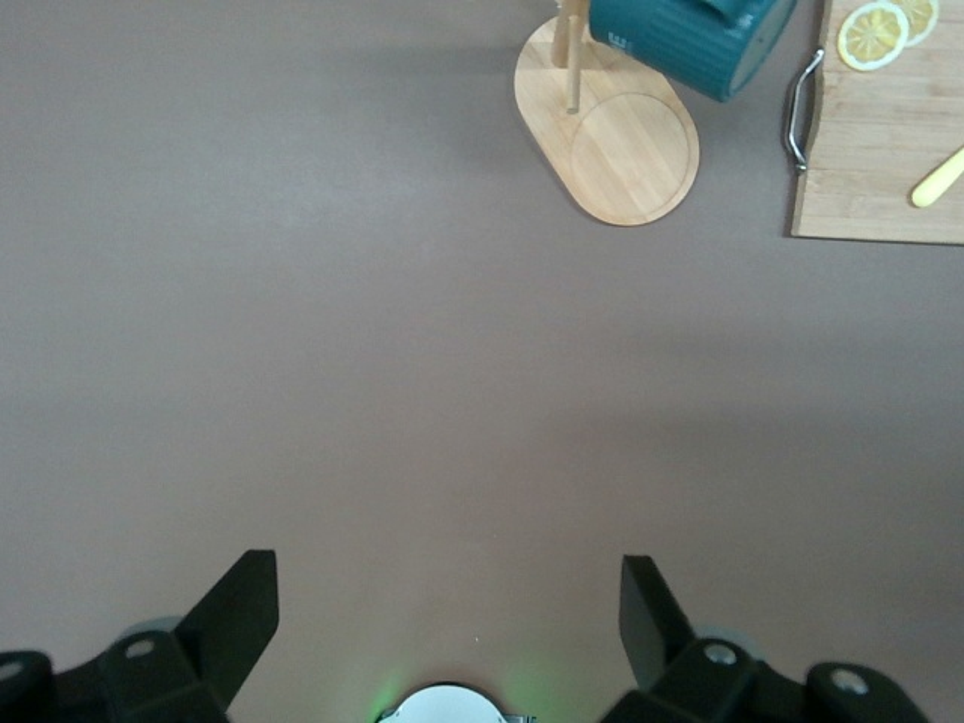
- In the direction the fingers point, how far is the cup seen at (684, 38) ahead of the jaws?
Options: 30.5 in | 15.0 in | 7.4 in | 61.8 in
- 7.4 in
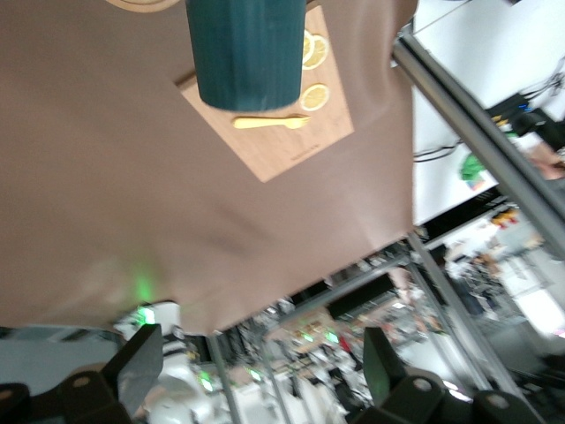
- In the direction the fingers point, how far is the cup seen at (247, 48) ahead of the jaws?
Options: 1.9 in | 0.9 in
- 1.9 in
